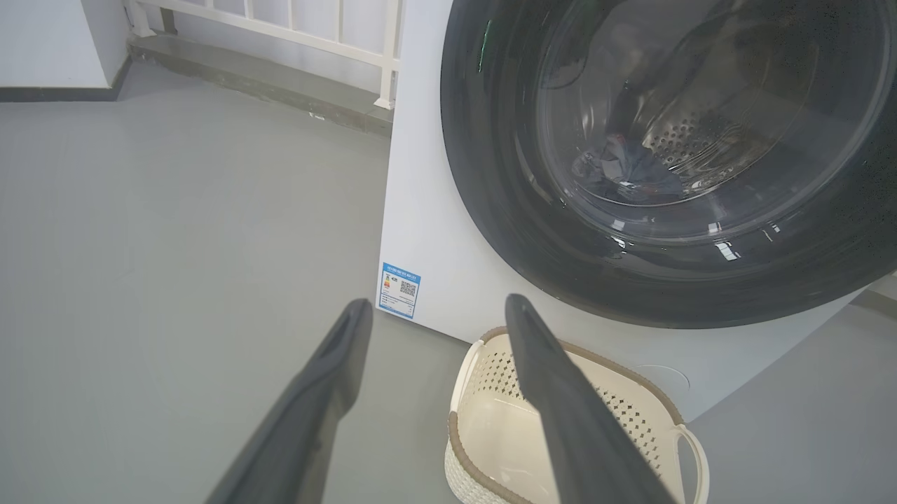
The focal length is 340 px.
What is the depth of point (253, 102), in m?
1.291
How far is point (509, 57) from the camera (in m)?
0.331
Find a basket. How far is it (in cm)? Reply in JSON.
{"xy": [491, 434], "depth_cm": 52.5}
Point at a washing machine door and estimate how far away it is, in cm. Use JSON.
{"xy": [491, 211], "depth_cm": 41.1}
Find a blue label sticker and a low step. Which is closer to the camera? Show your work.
Blue label sticker: pixel (399, 290), depth ≈ 57.9 cm
Low step: pixel (271, 86), depth ≈ 121.1 cm
Compare the depths: 57.9 < 121.1
Closer to the camera: blue label sticker
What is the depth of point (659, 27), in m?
0.317
